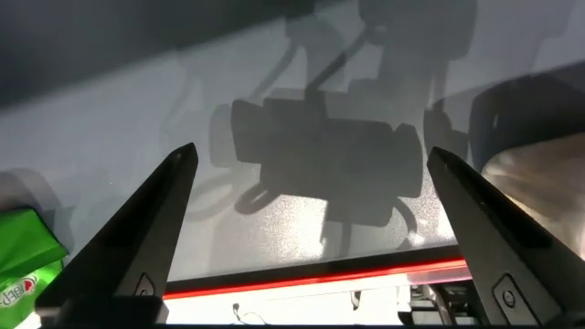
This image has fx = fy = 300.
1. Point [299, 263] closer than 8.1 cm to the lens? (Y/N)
N
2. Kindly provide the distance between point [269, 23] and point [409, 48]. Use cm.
7.4
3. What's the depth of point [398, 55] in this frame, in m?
0.154
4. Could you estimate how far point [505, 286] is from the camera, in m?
0.082
